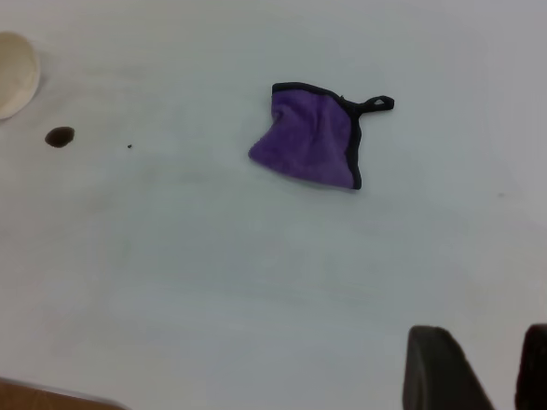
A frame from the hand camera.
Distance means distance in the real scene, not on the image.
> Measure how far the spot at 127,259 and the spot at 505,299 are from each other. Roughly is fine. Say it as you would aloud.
Three hundred thirty-three millimetres
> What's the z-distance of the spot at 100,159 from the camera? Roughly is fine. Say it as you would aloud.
Five hundred sixty-one millimetres
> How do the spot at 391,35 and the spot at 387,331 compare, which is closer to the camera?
The spot at 387,331
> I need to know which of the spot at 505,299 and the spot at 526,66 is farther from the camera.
The spot at 526,66
